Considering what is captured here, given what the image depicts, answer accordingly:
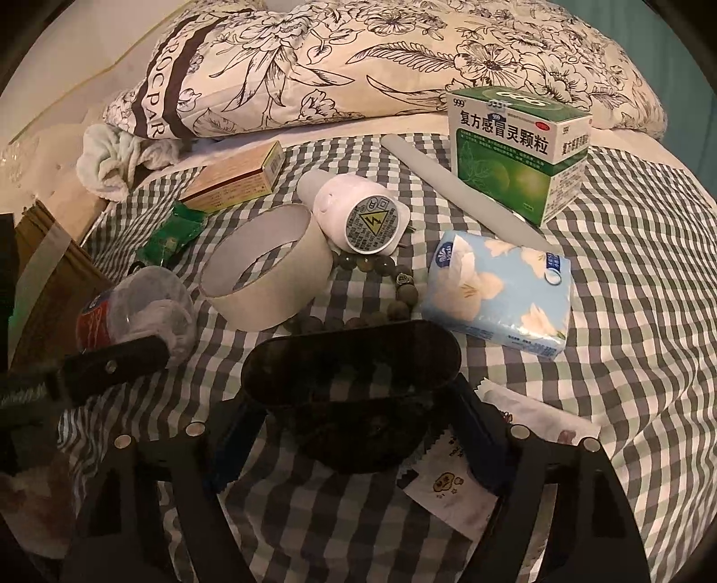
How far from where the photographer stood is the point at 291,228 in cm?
18.5

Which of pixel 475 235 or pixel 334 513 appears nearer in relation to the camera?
pixel 334 513

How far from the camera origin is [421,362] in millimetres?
105

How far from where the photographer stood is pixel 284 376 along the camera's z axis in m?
0.104

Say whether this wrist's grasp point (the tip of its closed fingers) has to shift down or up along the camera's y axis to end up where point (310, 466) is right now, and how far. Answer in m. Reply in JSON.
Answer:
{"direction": "down", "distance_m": 0.035}

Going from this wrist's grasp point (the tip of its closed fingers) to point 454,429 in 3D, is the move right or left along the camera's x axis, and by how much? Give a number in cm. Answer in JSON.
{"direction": "right", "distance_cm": 3.3}

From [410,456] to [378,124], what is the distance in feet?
1.149

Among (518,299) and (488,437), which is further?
(518,299)

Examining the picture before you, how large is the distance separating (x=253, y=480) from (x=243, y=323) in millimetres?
84

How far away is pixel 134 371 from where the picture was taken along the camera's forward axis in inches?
3.76

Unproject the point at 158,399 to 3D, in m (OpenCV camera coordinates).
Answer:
(-0.128, 0.063, 0.135)

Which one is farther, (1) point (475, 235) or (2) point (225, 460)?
(1) point (475, 235)

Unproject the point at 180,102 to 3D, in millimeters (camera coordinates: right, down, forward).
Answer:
(-269, -300, 268)

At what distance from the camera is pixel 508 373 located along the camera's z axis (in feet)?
0.369

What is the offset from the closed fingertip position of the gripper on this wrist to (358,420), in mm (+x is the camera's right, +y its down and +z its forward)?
(-1, 6, -38)

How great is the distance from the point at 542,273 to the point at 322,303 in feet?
0.393

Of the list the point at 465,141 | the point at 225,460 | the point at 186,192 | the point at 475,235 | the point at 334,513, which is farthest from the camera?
the point at 186,192

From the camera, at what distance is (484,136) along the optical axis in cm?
14.8

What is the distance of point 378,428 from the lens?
93 millimetres

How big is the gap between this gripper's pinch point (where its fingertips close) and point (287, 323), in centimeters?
5.2

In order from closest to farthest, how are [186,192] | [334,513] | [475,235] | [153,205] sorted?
1. [334,513]
2. [475,235]
3. [186,192]
4. [153,205]

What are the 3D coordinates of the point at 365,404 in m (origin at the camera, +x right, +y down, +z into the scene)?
(0.002, 0.034, 0.087)

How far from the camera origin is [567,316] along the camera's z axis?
3.99 inches

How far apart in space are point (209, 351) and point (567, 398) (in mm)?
197

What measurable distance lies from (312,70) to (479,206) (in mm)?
277

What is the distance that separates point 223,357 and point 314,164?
200mm

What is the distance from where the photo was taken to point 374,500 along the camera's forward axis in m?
0.089
